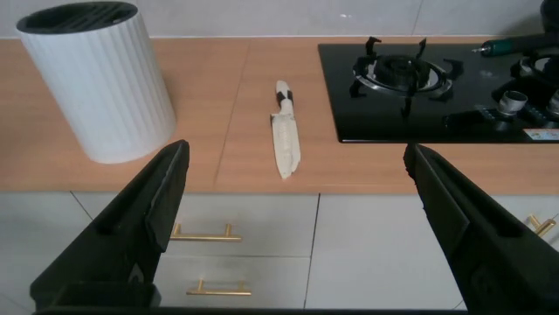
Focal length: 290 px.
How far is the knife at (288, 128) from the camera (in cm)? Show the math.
Actual size: about 4.4 cm
Opposite edges: (272, 131), (297, 127)
Size in pixels = sqrt((297 - 272)^2 + (131 - 127)^2) = 25 px
Depth = focal length * actual size / size in pixels = 290 * 4.4 / 25 = 51.0 cm
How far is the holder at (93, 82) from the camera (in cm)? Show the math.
Actual size: about 13.8 cm
Opposite edges: (55, 98), (154, 58)
Size in pixels = sqrt((154 - 55)^2 + (98 - 58)^2) = 107 px
Depth = focal length * actual size / size in pixels = 290 * 13.8 / 107 = 37.4 cm
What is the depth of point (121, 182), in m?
0.42
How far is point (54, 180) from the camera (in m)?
0.43
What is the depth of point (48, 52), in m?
0.32
